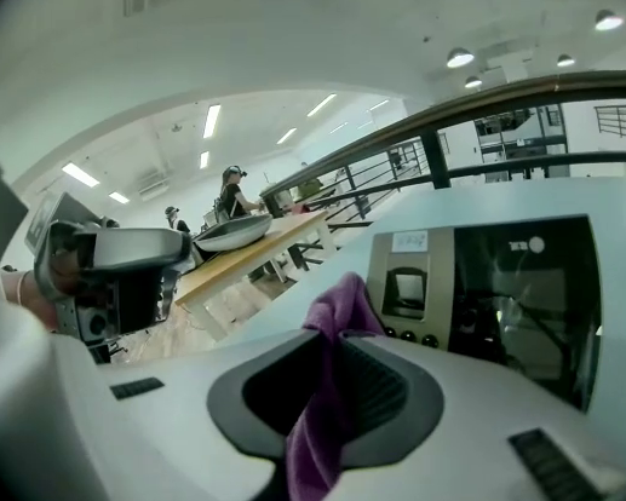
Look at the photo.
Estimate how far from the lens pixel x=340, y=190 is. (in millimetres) 2577 millimetres.
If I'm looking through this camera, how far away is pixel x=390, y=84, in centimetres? 265.1 centimetres.
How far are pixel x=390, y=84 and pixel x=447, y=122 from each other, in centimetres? 385.2 centimetres.
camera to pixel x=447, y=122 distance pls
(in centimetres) 42.1 centimetres.
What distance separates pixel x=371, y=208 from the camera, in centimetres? 302.0 centimetres.
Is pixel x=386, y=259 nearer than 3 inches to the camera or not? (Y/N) N.
